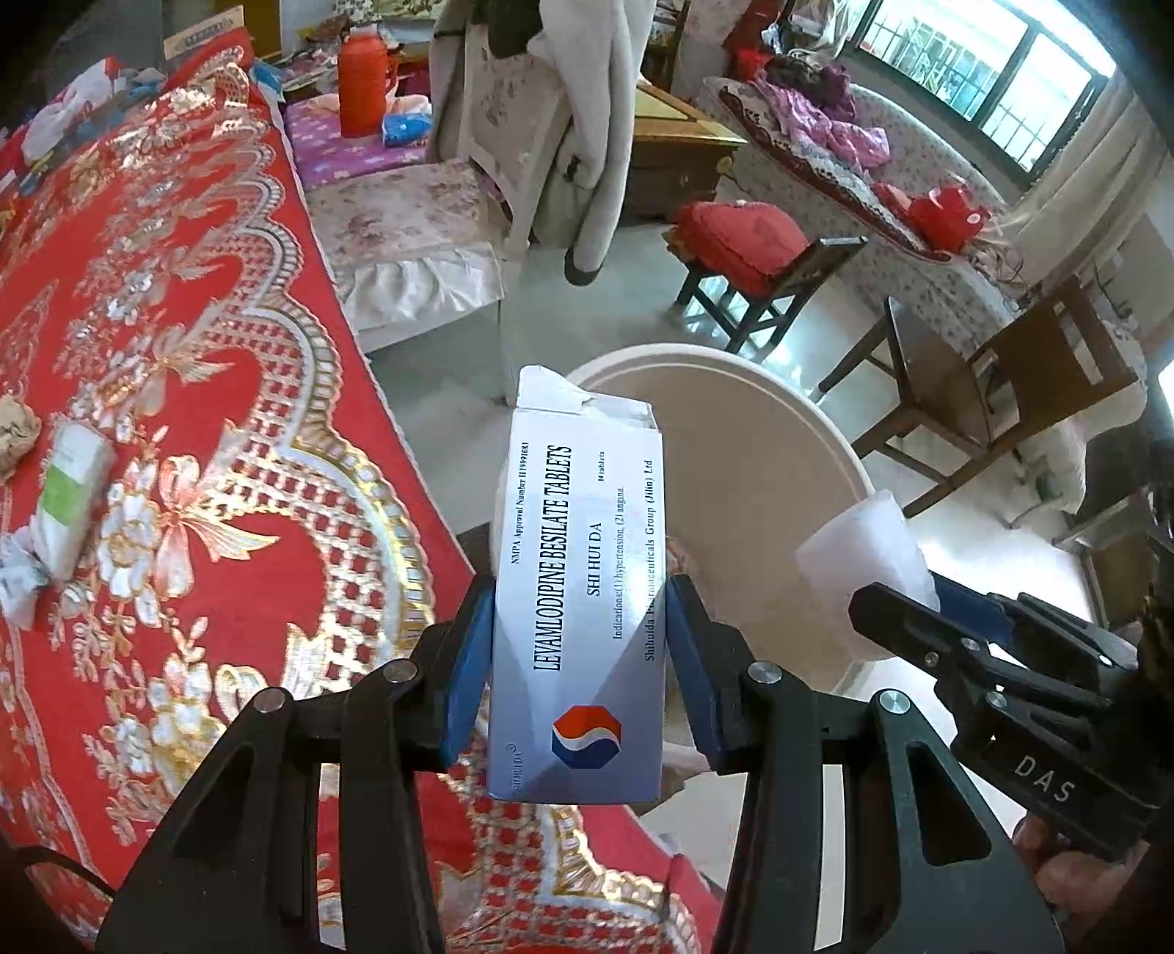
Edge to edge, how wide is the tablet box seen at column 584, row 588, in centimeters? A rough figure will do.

4 cm

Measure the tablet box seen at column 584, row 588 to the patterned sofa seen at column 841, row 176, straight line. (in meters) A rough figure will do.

2.26 m

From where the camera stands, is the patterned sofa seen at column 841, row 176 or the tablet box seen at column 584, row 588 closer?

the tablet box

